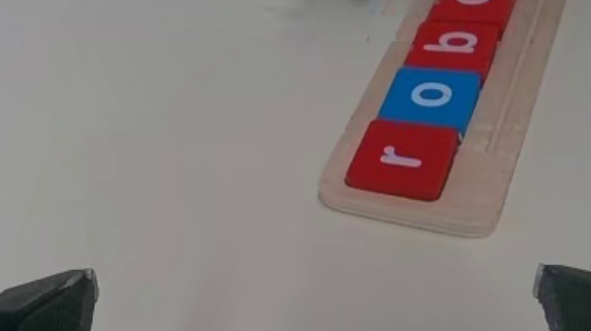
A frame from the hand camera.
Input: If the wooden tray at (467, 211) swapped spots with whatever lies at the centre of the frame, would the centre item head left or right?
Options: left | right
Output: right
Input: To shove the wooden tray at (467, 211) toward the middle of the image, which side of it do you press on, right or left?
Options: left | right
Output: right
